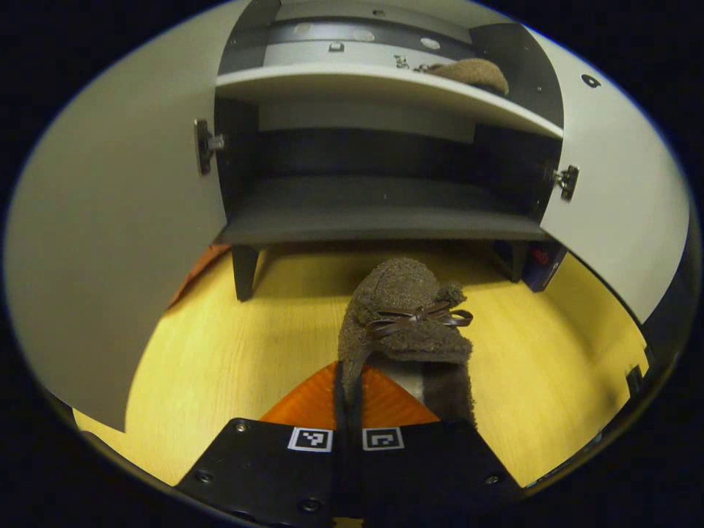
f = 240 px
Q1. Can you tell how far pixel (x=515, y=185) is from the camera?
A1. 33.7 cm

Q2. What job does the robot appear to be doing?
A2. It seems to be putting fuzzy brown footwear or a similar item away in the cabinet.

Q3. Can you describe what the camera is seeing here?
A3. A wide fisheye view shows a small cabinet with pale doors and a dark interior, standing on short legs on a yellow wood-grain surface. In front of it, a fuzzy brown item with a dark ribbon bow is at the gripper's orange fingers. Another brown item is partly visible on top of the cabinet's upper board.

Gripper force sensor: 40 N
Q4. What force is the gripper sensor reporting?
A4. 40 N

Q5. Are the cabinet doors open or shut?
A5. Wide open

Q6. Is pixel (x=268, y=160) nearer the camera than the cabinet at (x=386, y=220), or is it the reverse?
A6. The cabinet at (x=386, y=220)

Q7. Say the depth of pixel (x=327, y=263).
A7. 37.8 cm

